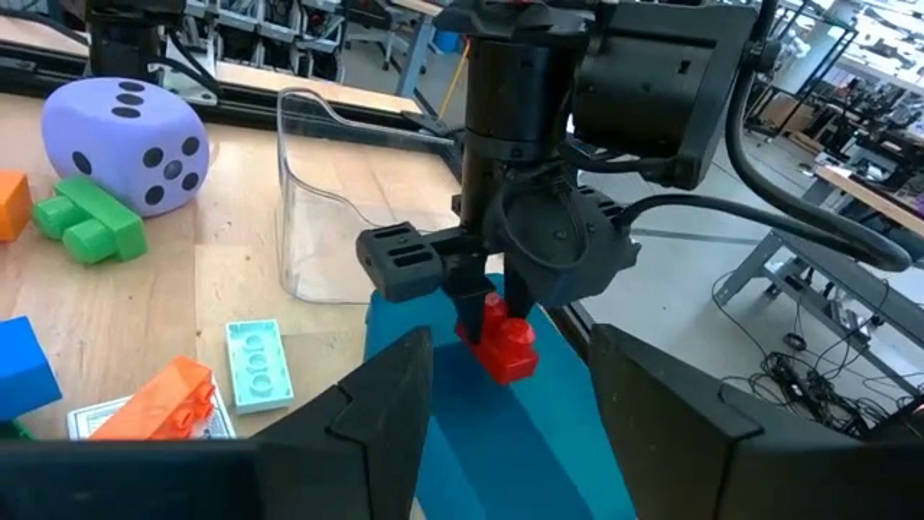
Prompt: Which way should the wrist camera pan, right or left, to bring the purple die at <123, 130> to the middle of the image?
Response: left

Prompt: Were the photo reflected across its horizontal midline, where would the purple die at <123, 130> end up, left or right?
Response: left

